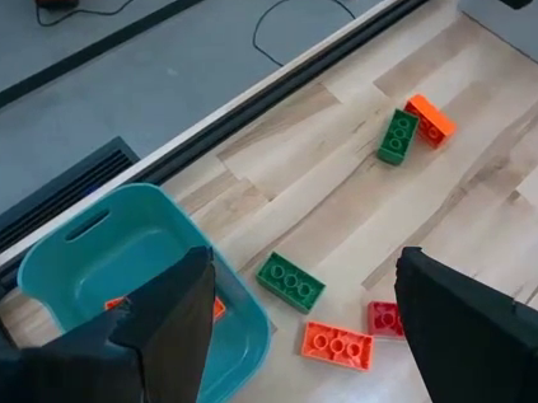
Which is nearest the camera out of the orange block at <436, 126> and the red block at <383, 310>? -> red block
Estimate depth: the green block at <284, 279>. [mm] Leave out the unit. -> 411
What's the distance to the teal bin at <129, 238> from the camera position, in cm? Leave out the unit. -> 43.4
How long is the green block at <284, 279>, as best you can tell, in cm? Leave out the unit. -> 6.2
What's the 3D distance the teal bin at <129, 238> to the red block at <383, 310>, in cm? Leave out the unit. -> 27.0
